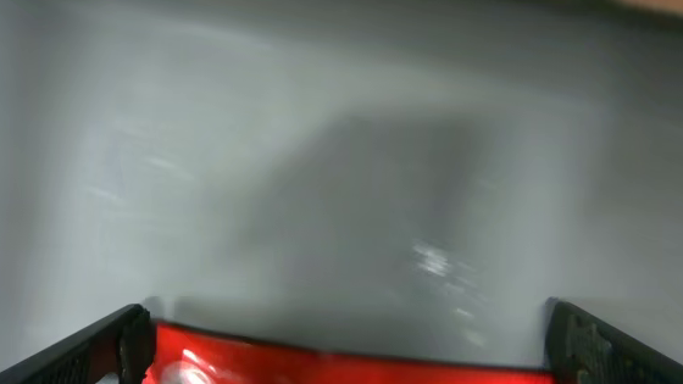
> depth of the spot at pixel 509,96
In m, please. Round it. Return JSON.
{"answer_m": 0.09}
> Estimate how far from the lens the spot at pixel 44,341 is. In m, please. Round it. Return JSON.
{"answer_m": 0.11}
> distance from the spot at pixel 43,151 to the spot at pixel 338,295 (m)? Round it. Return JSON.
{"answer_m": 0.09}
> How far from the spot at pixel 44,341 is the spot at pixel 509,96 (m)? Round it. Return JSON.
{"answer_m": 0.14}
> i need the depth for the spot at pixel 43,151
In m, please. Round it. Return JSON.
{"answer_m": 0.10}
